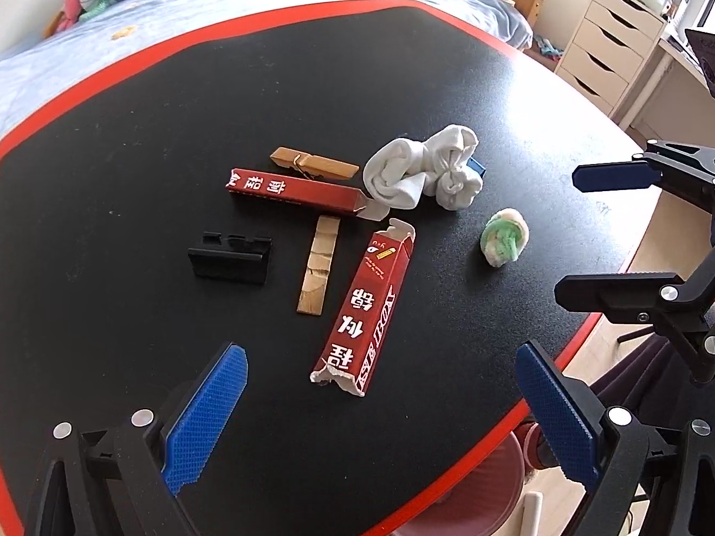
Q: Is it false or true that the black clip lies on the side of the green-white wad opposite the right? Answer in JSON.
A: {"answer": "true"}
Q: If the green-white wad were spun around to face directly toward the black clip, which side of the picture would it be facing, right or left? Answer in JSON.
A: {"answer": "left"}
